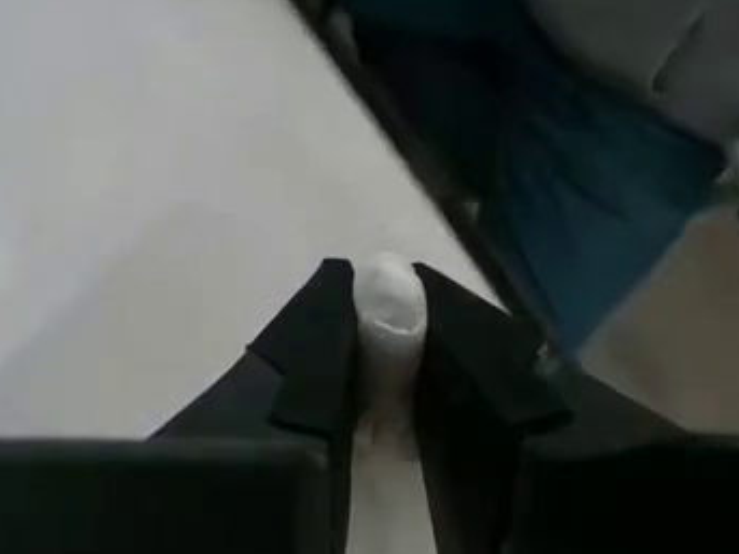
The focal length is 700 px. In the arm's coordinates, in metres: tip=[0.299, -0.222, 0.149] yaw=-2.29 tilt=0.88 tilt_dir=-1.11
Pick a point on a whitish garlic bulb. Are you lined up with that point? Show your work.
Whitish garlic bulb: at (386, 302)
Going straight down, the gripper lands at: (161, 415)
Offset right in the image ≈ -0.008 m (measured parallel to the ground, though from here the point appears right of the landing spot)
Offset up in the image ≈ -0.006 m (measured parallel to the ground, though from here the point appears above the landing spot)
Image right, in the arm's axes = (cos(yaw), sin(yaw)) = (cos(-2.29), sin(-2.29)) = (-0.659, -0.752)
Image up, in the arm's axes = (-sin(yaw), cos(yaw)) = (0.752, -0.659)
Move = offset right * image right + offset up * image up = -0.008 * (-0.659, -0.752) + (-0.006) * (0.752, -0.659) = (0.001, 0.010) m
Goal = tip + move = (0.299, -0.222) + (0.001, 0.010) = (0.300, -0.212) m
Distance to move = sqrt(0.001^2 + 0.010^2) = 0.010 m
Lined up (within 0.02 m)? 0.010 < 0.02, so yes
